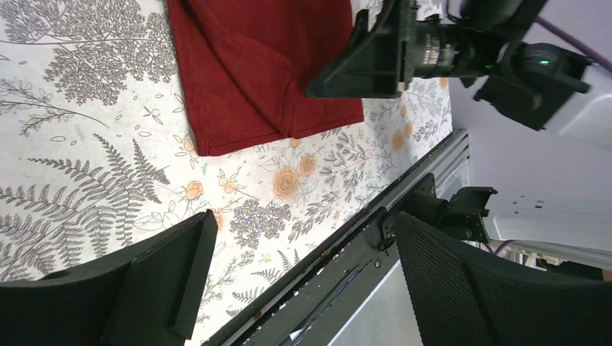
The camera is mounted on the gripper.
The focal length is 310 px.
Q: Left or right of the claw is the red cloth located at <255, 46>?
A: From what I can see, left.
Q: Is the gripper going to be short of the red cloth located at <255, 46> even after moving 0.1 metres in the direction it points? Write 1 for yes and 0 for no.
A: 1
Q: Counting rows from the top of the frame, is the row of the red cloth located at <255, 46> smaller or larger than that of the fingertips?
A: The row number is smaller for the red cloth located at <255, 46>.
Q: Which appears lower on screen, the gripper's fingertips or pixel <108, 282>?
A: In the frame, pixel <108, 282> appears lower than the gripper's fingertips.
